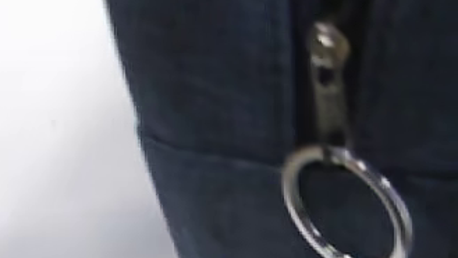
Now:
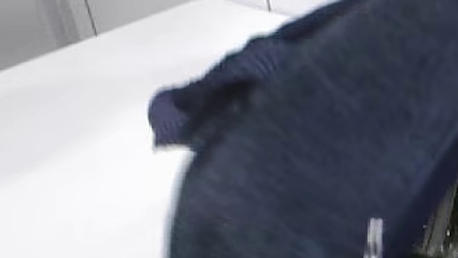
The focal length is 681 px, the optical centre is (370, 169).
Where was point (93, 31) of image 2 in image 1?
out of view
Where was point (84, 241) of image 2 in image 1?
out of view
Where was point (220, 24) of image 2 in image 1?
out of view
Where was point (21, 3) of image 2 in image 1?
out of view
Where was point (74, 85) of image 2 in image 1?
out of view
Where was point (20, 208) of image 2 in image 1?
out of view
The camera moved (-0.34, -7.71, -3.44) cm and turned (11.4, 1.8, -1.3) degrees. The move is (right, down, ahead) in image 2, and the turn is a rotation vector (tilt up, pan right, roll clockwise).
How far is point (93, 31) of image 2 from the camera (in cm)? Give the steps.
Match in image 1: out of view, so can't triangulate
Depth ≈ 108.8 cm
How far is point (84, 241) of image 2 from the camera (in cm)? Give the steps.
Match in image 1: out of view, so can't triangulate
Depth ≈ 45.1 cm
